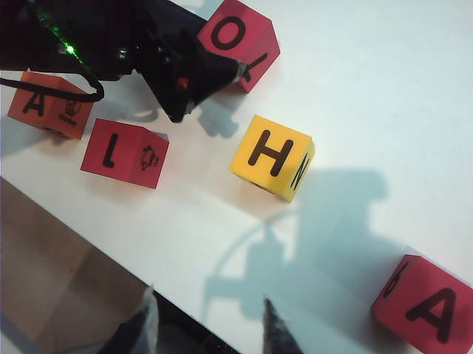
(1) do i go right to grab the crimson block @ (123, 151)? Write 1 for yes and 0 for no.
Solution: 0
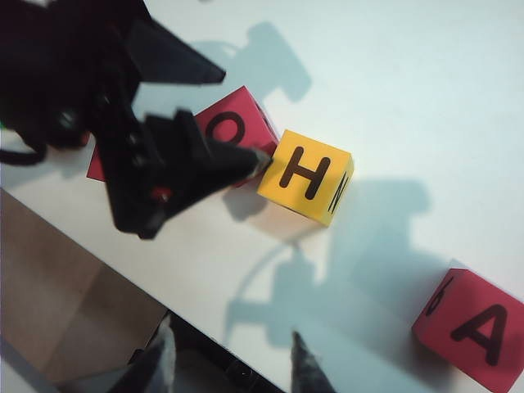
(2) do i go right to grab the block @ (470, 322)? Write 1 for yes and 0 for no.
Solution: 1
